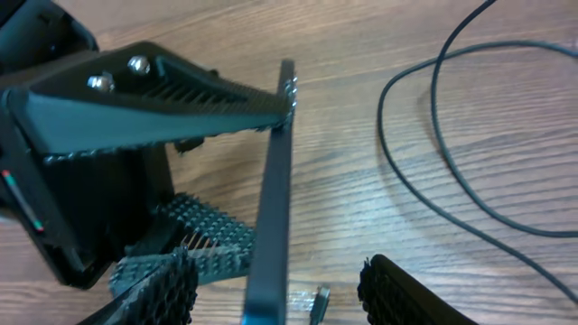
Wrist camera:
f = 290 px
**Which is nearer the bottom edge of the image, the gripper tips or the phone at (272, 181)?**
the gripper tips

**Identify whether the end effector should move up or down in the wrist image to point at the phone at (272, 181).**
up

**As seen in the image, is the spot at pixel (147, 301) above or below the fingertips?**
below

